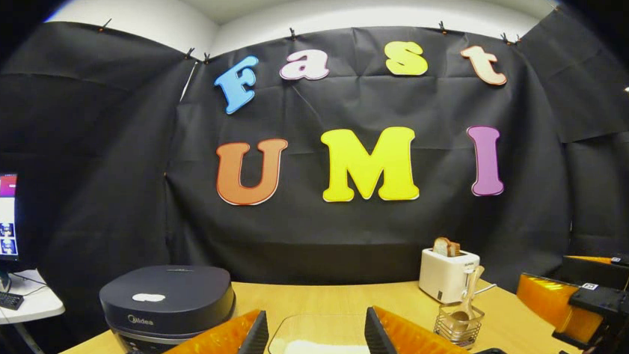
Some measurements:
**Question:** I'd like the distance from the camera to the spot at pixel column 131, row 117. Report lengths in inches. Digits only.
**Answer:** 33

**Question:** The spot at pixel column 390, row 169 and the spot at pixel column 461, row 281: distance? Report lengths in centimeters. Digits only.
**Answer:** 51

